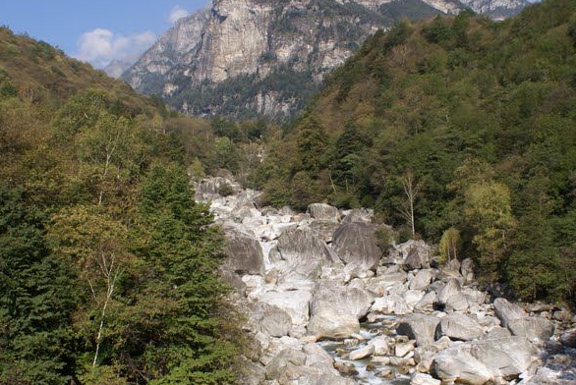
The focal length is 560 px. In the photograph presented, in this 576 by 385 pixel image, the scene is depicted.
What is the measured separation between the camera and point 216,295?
20.1 m

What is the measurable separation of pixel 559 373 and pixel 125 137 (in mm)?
34208

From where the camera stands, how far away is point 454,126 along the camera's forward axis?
6016 cm

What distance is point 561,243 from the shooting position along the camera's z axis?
36.5m

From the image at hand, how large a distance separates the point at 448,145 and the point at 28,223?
151 ft

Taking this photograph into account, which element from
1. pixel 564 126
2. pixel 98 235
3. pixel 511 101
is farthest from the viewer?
pixel 511 101

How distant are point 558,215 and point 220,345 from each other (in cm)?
3086

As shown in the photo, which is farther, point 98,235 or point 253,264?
point 253,264

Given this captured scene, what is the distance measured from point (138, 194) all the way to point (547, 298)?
25645 millimetres

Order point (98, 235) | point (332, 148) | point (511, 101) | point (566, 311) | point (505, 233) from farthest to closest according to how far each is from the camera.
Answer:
point (332, 148), point (511, 101), point (505, 233), point (566, 311), point (98, 235)

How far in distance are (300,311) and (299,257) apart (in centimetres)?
1411

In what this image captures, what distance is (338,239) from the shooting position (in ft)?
175

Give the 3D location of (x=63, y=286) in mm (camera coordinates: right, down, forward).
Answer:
(-6746, 2838, 16737)

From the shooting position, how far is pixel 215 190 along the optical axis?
259 ft

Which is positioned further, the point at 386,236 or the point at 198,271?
the point at 386,236

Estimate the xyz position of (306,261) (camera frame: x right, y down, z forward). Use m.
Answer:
(1.64, 6.24, 49.61)

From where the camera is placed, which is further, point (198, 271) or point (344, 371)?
point (344, 371)

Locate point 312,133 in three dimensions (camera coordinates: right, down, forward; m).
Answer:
(3.08, -7.45, 71.45)

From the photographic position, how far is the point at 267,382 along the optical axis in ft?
74.9

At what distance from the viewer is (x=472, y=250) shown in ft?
145

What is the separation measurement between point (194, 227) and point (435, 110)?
51263 mm

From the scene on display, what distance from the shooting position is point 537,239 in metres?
35.7

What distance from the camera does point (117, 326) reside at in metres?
17.6
